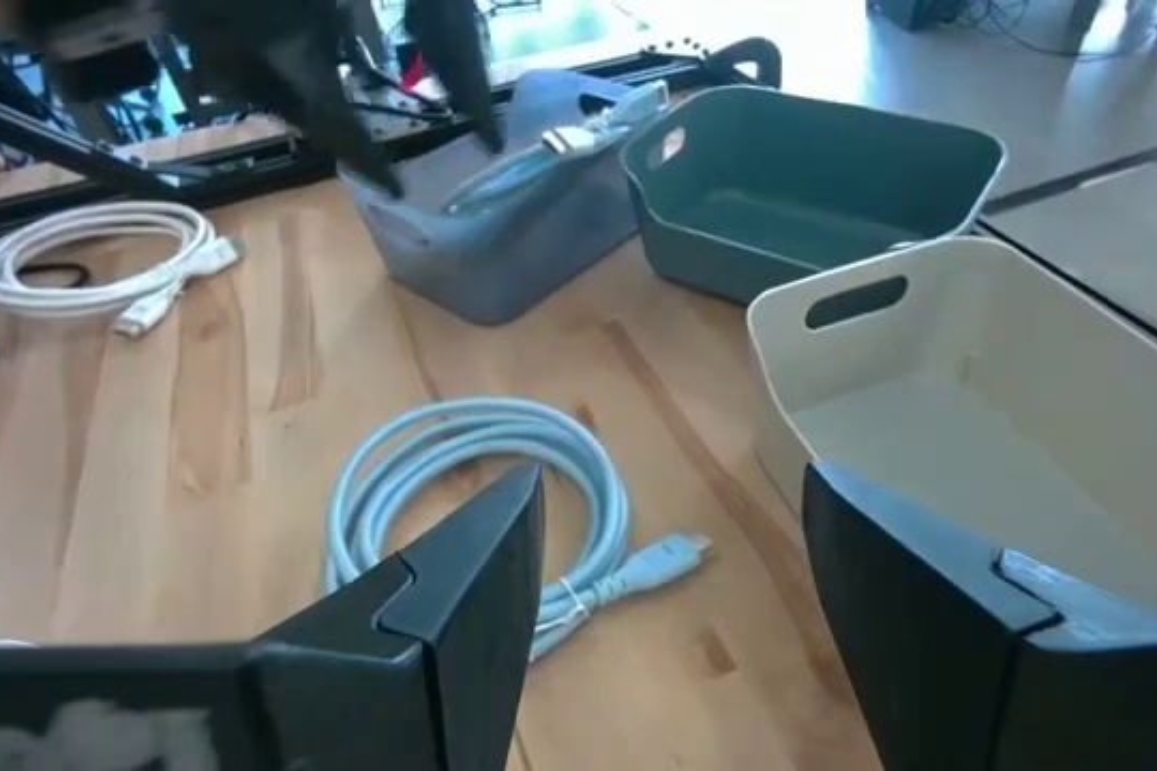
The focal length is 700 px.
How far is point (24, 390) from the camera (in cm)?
42.3
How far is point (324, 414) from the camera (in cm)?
39.1
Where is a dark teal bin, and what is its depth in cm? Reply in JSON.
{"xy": [787, 183], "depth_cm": 50.0}
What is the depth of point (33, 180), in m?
0.616
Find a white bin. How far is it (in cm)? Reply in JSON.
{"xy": [982, 392], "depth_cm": 35.6}
